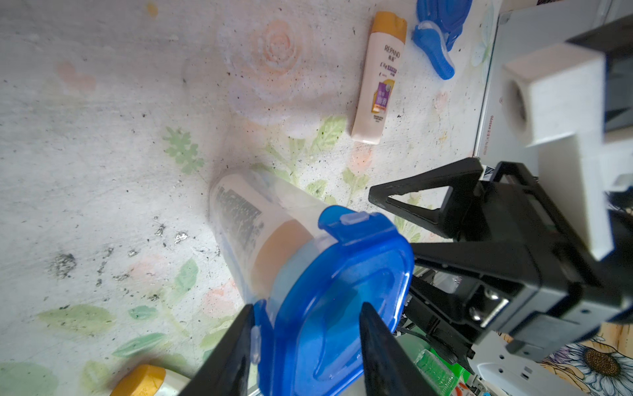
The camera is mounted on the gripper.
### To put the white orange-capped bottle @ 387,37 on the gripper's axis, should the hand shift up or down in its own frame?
up

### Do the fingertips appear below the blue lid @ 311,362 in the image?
no

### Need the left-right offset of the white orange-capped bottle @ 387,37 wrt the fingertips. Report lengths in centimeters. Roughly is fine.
right: 8 centimeters

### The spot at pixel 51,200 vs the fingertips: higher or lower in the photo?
higher

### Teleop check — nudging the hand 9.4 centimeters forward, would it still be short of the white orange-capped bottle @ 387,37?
yes

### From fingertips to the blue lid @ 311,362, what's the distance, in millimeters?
15 millimeters

